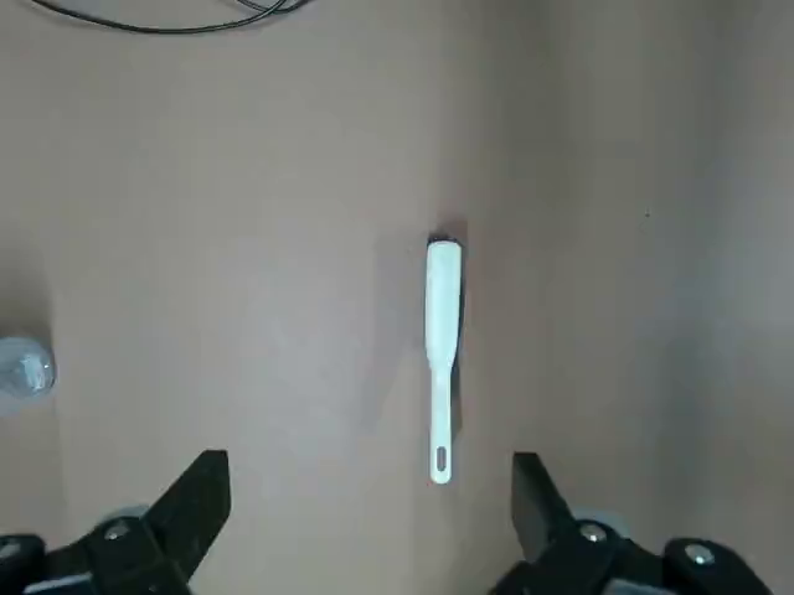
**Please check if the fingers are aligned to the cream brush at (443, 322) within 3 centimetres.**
no

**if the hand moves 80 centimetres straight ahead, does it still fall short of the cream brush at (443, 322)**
no

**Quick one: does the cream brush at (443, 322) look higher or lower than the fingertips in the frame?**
higher

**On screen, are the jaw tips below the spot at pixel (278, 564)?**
no

